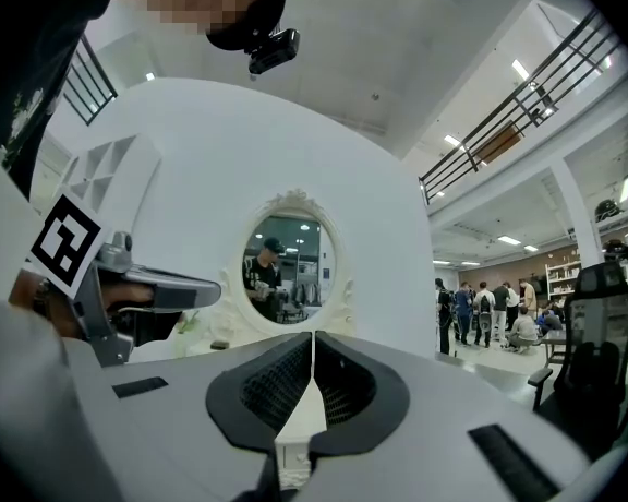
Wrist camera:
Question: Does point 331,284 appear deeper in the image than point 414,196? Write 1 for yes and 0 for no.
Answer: 0

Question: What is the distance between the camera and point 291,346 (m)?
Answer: Around 0.091 m.

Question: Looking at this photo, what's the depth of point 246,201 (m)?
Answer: Depth: 0.777 m.

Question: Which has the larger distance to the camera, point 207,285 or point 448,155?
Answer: Probably point 448,155.

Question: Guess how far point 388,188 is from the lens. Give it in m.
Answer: 0.979 m, roughly.

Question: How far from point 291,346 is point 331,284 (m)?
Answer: Looks like 0.705 m.

